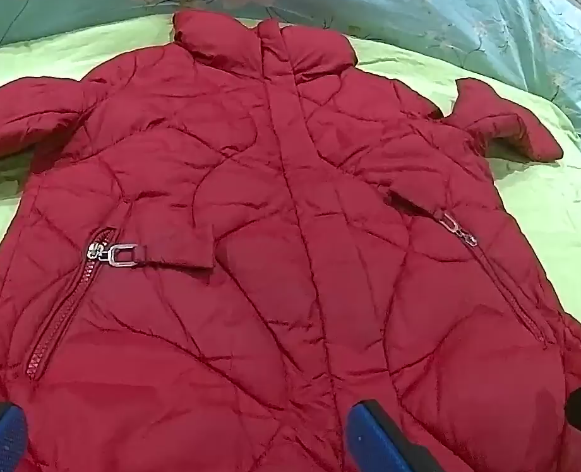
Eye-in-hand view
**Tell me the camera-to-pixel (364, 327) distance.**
0.246 meters, roughly.

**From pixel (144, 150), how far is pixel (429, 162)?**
Roughly 0.280 meters in a straight line.

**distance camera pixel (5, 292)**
0.176 meters, roughly.

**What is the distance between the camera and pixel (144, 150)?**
The depth is 0.323 meters.

